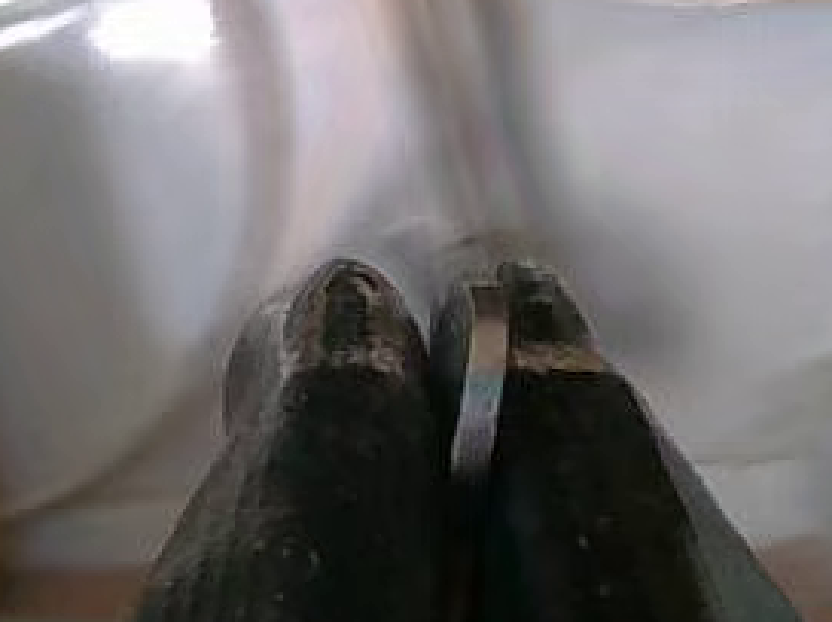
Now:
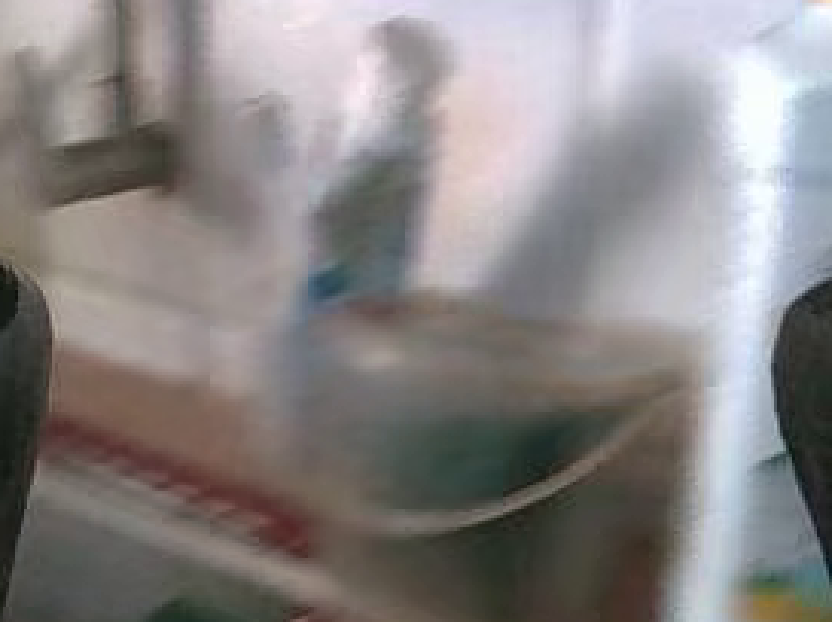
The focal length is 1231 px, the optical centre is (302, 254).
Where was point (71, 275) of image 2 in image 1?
hidden
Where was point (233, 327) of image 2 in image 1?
hidden
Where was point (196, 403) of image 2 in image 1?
hidden
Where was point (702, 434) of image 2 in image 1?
out of view
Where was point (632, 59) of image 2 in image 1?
out of view
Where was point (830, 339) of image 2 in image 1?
on the gripper
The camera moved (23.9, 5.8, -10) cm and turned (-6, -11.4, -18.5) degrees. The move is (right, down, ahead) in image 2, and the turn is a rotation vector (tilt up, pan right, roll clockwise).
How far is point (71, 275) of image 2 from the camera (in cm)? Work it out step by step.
In image 1: hidden, so can't triangulate
Depth ~ 62.1 cm
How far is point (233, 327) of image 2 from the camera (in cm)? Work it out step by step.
In image 1: hidden, so can't triangulate
Depth ~ 55.6 cm
